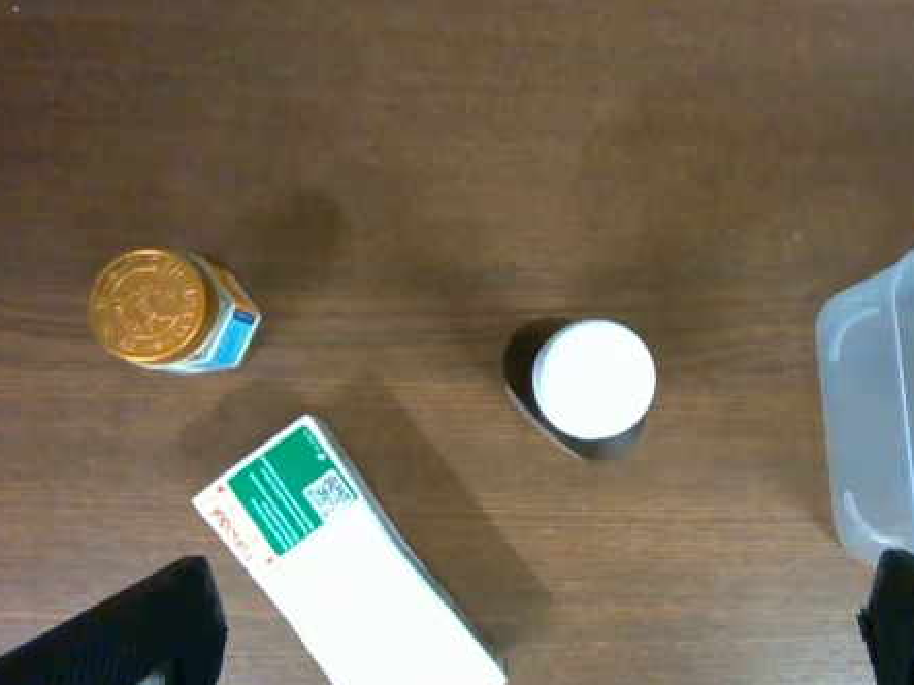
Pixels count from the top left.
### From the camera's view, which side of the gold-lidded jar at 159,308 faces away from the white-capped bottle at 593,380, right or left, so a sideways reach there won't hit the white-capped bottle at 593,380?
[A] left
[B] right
[A] left

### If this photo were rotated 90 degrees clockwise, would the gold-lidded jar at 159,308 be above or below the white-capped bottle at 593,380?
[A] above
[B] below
[A] above

